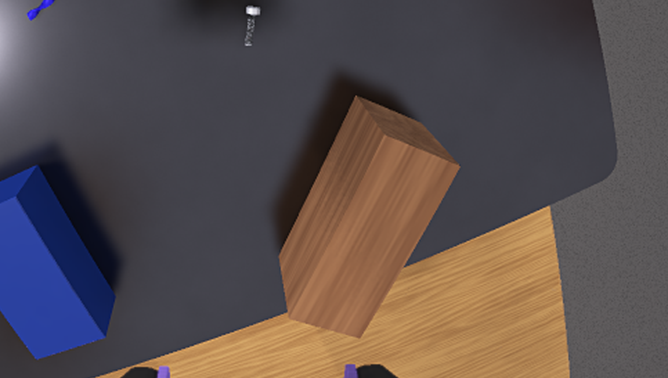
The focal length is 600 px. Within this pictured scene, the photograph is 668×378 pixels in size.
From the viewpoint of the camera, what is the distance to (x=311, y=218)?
0.345 m

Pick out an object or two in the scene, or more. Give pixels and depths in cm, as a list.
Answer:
- bolt (251, 24): 31.1 cm
- block (363, 218): 30.3 cm

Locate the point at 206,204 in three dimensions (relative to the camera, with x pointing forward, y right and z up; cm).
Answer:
(35.7, -7.7, -0.9)

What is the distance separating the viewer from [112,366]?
0.400 m

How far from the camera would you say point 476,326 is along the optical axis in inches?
17.24

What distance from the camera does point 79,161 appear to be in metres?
0.331

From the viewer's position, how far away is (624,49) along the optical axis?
4.384 feet

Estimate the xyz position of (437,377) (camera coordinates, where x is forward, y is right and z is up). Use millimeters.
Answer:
(455, 84, -148)

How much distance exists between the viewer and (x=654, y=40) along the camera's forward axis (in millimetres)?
1341

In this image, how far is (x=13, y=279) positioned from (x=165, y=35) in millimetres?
165

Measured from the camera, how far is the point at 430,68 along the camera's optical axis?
0.345 metres

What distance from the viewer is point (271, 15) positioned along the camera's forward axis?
0.316 metres
